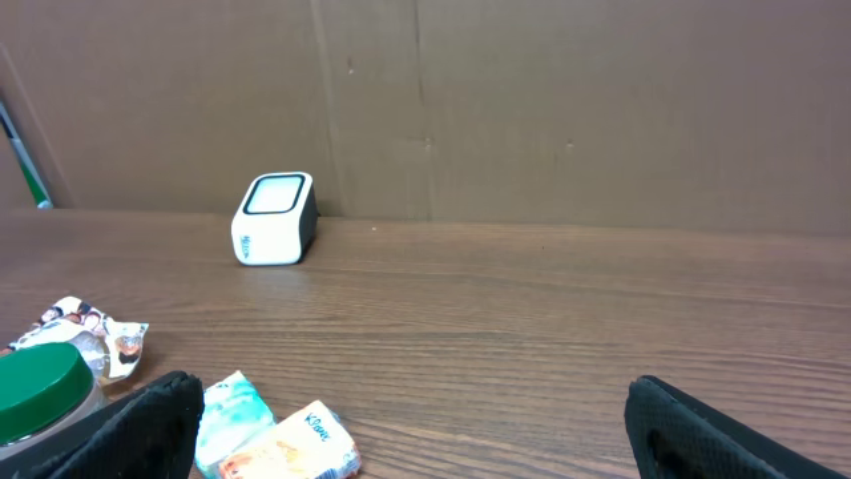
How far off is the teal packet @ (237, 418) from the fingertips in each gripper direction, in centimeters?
left by 12.6 cm, down by 16.1 cm, forward by 14.1 cm
